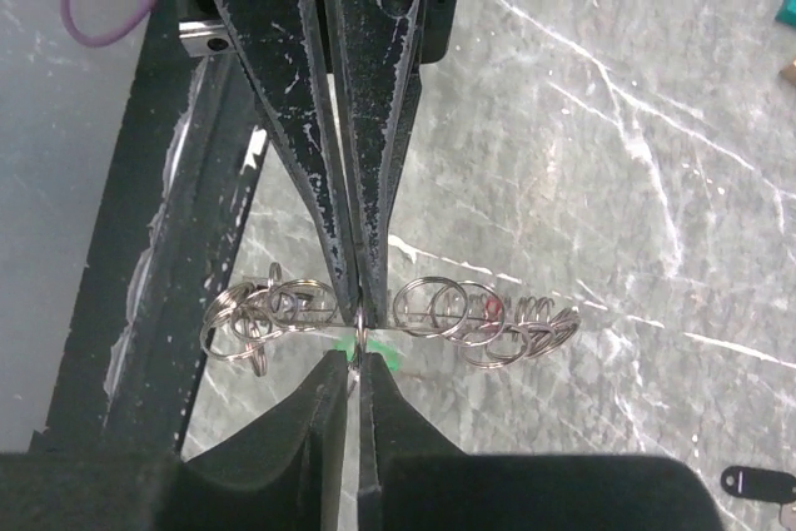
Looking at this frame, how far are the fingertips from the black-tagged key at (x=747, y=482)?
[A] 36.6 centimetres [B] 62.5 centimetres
[A]
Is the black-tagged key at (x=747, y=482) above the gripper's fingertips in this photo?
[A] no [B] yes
[A]
